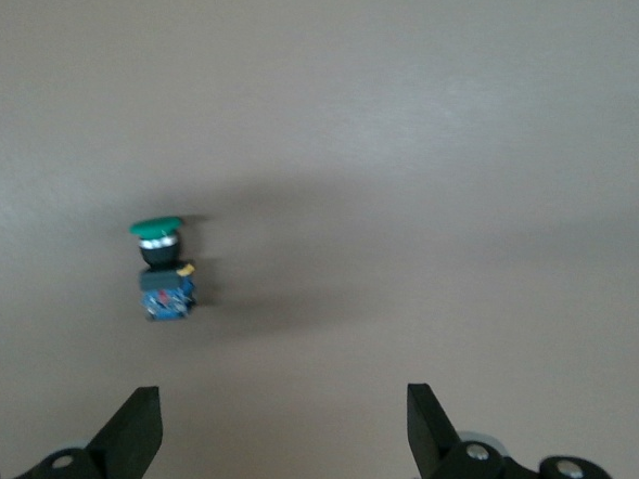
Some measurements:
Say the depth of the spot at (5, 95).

0.331 meters.

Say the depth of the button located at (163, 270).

0.332 meters.

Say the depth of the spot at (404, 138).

0.327 meters.

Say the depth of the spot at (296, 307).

0.356 meters.

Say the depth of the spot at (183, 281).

0.335 meters.

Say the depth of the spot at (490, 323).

0.352 meters.

